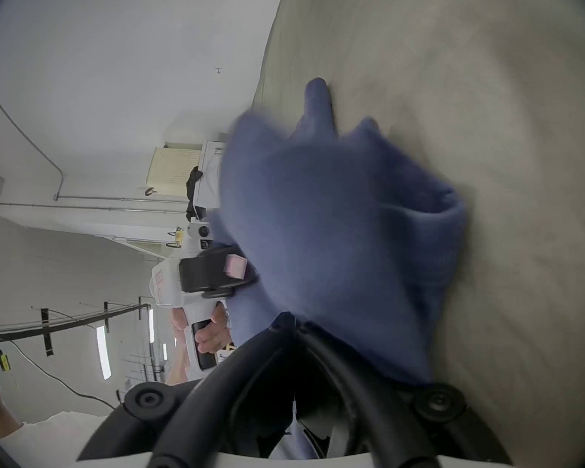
<question>Can you tell how far the spot at column 247, row 54 is from the camera?
Options: 0.4 metres | 0.9 metres</question>
<answer>0.9 metres</answer>
<question>What's nearer the camera in this picture, the spot at column 131, row 314 or the spot at column 198, row 176?
Options: the spot at column 131, row 314 | the spot at column 198, row 176</question>
<answer>the spot at column 198, row 176</answer>
<question>Need to know the nearer one: the spot at column 140, row 244 or the spot at column 144, row 117.
Options: the spot at column 144, row 117 | the spot at column 140, row 244</question>
<answer>the spot at column 144, row 117</answer>
